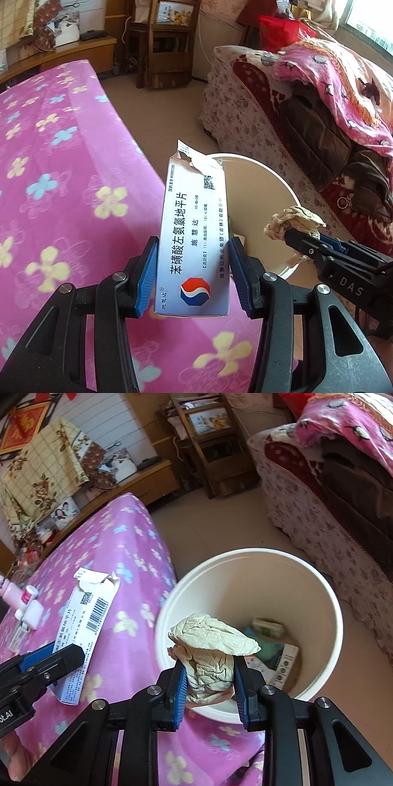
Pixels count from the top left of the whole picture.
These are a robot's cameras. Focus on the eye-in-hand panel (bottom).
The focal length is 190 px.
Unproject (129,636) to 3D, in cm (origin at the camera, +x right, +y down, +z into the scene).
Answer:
(-7.4, 5.1, 19.3)

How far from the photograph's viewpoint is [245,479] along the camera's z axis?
1.144 metres

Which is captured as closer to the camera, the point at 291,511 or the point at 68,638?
the point at 68,638

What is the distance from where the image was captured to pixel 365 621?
1.348 feet

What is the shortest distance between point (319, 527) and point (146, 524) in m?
0.541

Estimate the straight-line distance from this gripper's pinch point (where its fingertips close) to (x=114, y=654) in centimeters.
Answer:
10.5

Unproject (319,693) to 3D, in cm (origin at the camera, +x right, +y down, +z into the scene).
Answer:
(34.8, 28.7, 38.2)

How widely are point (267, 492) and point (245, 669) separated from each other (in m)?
0.818

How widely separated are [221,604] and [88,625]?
28.7 centimetres

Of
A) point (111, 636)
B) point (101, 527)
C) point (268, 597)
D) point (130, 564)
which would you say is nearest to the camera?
point (111, 636)

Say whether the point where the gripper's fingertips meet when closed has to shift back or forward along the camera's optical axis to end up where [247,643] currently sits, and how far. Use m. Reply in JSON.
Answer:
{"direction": "back", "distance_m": 0.027}

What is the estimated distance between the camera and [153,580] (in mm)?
385

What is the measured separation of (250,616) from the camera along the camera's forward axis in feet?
1.420

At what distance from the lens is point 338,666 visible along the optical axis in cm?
39.9

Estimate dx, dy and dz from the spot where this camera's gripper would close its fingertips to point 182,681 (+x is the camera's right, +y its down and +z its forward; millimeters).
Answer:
(-16, -3, -39)

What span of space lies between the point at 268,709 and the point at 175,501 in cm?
170.1

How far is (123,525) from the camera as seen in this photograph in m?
0.394

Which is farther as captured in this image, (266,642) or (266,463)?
(266,463)

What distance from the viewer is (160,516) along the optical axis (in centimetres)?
140.8

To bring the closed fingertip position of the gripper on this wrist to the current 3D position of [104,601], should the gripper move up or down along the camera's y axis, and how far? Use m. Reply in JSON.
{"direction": "up", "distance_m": 0.040}

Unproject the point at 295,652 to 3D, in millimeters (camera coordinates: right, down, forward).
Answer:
(216, 134, 349)

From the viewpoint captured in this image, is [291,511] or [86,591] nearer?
[86,591]

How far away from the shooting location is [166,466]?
1.141 metres

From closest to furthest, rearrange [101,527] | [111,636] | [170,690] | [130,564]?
[170,690]
[111,636]
[130,564]
[101,527]

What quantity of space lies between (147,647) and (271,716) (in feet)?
0.598

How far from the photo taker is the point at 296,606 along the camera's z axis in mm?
314

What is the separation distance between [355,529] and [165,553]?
58.6cm
